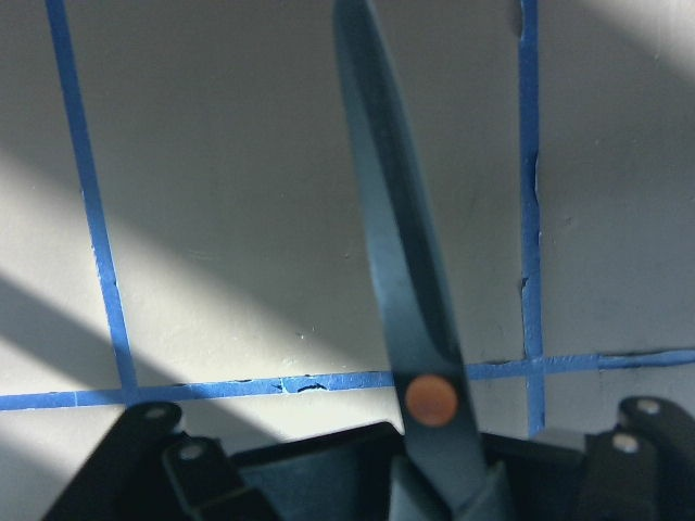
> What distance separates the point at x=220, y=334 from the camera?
29.1 cm
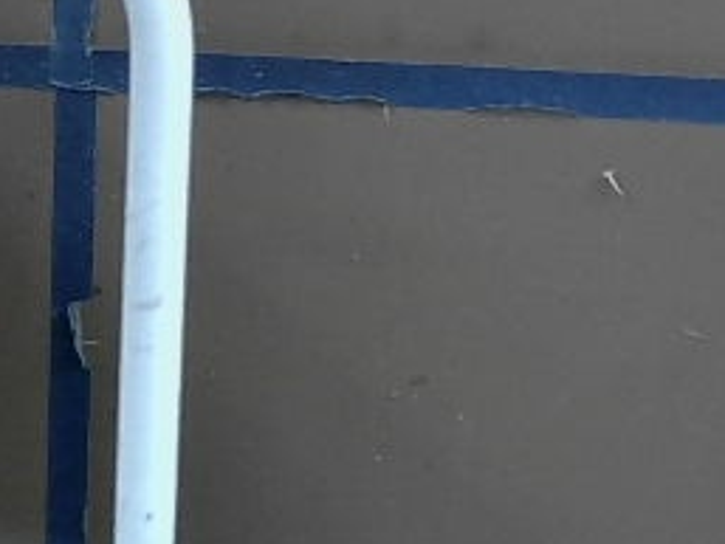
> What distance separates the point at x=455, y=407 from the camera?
30.3 cm
